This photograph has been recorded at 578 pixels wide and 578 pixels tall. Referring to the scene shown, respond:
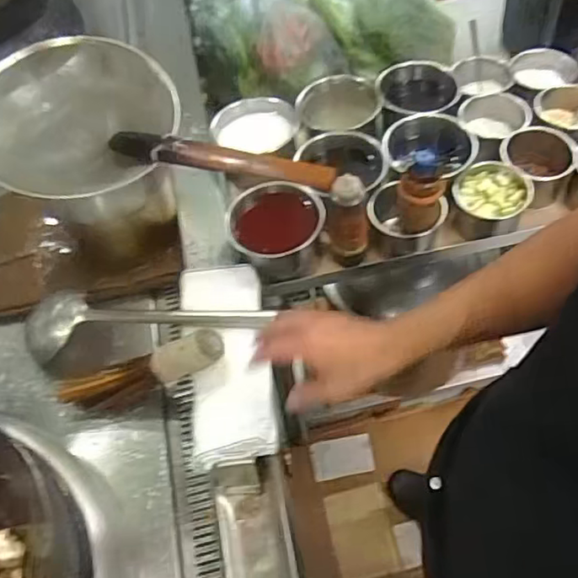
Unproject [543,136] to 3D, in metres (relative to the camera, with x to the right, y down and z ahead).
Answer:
(0.455, -0.273, 1.034)

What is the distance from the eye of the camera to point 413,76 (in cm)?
119.2

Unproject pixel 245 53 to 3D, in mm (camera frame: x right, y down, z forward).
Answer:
(-156, -885, 2247)

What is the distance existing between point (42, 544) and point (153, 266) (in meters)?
0.510

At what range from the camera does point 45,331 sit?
96.6cm

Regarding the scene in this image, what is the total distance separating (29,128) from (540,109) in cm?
90.2

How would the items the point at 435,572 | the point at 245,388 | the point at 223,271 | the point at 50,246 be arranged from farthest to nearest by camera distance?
the point at 50,246 > the point at 223,271 > the point at 245,388 > the point at 435,572

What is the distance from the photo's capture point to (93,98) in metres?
0.969

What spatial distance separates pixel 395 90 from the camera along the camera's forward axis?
1.182 meters

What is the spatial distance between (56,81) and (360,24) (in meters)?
1.682

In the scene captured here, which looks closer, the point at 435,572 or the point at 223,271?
the point at 435,572

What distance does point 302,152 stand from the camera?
1025 millimetres

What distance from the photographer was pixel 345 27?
7.529ft

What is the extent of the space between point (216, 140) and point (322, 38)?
1.219 meters

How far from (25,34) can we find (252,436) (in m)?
1.036

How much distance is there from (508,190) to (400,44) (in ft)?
5.545

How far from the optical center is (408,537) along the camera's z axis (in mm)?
1498

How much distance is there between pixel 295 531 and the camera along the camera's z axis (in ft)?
4.969

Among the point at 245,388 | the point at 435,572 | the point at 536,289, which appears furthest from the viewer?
the point at 245,388

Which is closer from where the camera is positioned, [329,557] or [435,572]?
[435,572]

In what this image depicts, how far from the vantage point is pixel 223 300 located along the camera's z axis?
929 millimetres

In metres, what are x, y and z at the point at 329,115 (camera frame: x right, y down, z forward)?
(0.082, -0.338, 1.151)
